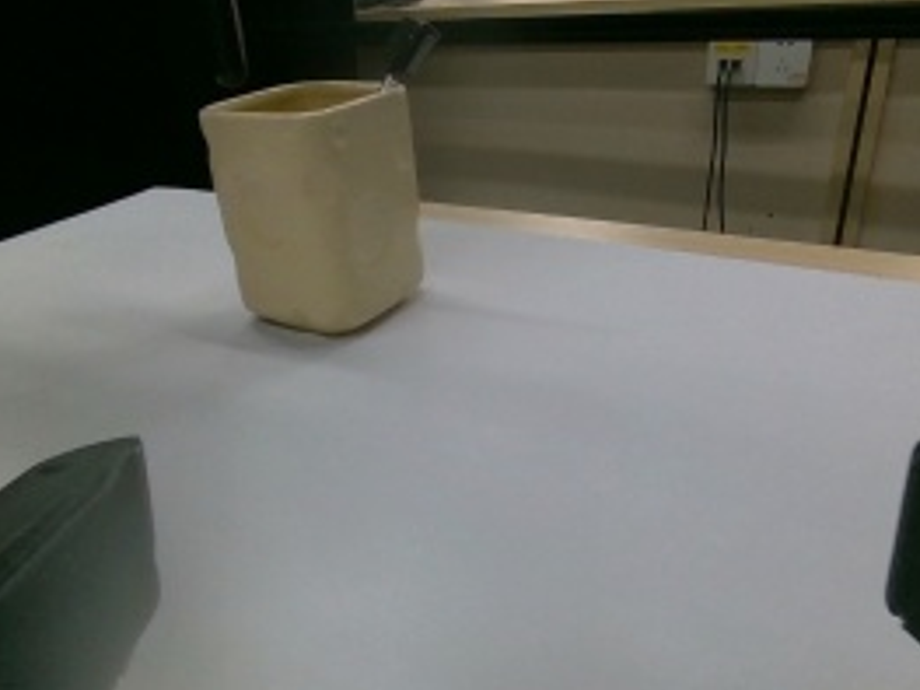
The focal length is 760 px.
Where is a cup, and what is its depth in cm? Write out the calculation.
Location: (313, 204)
Edge pixels: (223, 223), (417, 193)
Size in pixels = √((417 - 223)² + (223 - 193)²) = 196 px
Actual size ≈ 9.7 cm
Depth = focal length × actual size / size in pixels = 760 × 9.7 / 196 = 37.6 cm
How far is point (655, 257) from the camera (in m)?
0.444
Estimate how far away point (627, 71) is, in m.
1.439
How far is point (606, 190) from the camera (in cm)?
156.7
